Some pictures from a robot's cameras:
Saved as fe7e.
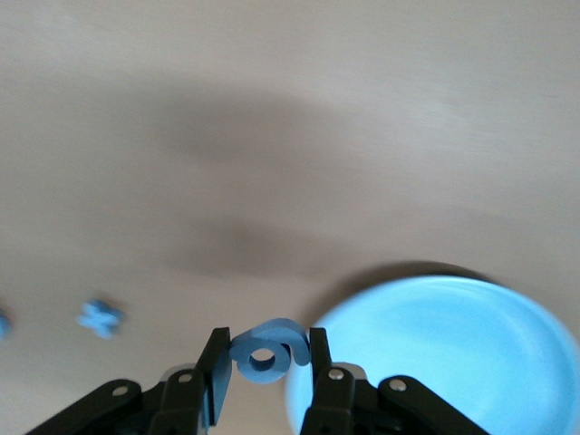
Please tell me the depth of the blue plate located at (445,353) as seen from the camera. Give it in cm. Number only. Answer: 25.7
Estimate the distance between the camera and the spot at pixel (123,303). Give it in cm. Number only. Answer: 27.0
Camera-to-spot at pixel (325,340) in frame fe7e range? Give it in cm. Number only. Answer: 14.2
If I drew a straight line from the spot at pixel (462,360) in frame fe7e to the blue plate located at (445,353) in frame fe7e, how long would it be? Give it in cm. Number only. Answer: 1.4
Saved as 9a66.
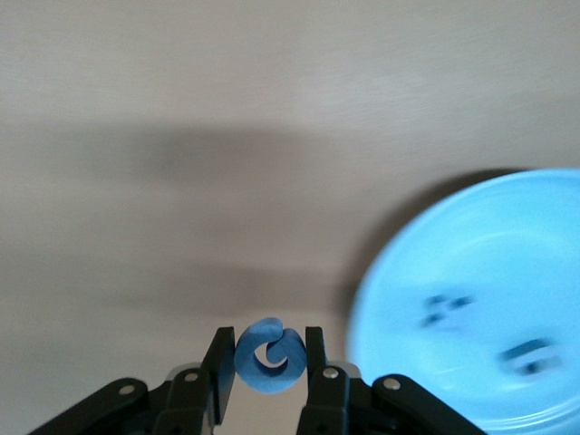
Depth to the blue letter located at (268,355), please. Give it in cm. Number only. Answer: 14.6
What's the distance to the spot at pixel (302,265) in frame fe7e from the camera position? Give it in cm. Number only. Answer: 24.9
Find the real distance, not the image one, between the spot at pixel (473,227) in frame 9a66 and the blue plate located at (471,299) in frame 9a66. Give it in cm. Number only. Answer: 4.7
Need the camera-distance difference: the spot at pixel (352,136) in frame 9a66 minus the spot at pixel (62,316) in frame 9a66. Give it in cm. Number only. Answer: -3.6
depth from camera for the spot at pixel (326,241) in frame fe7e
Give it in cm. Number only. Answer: 24.3
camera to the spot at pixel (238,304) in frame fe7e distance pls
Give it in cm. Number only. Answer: 26.2
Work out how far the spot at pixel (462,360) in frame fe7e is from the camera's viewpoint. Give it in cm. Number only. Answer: 25.7
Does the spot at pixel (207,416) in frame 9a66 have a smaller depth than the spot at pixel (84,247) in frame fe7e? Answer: Yes.
